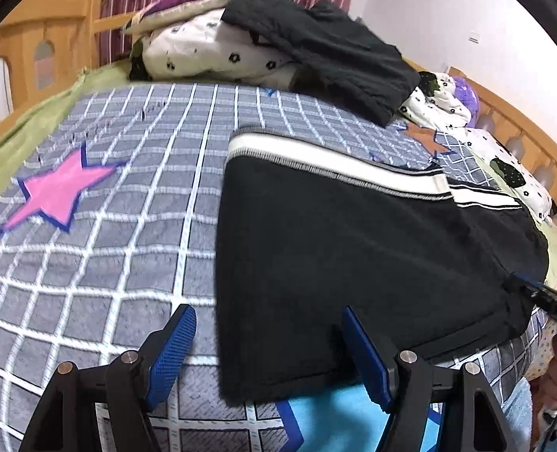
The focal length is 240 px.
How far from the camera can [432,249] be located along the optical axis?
200 mm

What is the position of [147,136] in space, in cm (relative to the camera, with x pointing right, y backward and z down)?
(-17.6, -28.3, -12.6)

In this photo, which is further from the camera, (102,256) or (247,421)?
(102,256)

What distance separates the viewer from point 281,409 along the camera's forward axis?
10.2cm

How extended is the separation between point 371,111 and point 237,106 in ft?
0.973

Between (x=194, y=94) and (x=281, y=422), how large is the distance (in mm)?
491

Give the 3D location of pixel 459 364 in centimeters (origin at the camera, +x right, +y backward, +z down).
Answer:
(15.2, -13.4, 10.9)

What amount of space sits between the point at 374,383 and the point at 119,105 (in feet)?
1.690

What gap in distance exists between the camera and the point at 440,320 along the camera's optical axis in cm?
13.3

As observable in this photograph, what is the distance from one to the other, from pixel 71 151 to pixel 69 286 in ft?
0.778

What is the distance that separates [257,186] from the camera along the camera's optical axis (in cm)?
19.5

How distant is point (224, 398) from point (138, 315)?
7.2 centimetres

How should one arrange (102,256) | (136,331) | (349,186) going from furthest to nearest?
(349,186) → (102,256) → (136,331)

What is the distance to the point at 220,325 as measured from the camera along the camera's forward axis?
0.124 meters

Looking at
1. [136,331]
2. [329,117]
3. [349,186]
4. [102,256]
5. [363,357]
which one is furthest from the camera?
[329,117]

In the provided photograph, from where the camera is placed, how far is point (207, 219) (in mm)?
197

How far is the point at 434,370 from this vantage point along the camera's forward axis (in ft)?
0.206

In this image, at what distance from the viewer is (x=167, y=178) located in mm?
226

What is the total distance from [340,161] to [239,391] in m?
0.238

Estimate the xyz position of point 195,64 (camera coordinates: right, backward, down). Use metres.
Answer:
(-0.195, -0.472, -0.400)

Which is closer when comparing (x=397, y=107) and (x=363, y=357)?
(x=363, y=357)

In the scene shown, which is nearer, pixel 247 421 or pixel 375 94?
pixel 247 421

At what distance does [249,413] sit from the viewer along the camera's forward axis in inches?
3.85
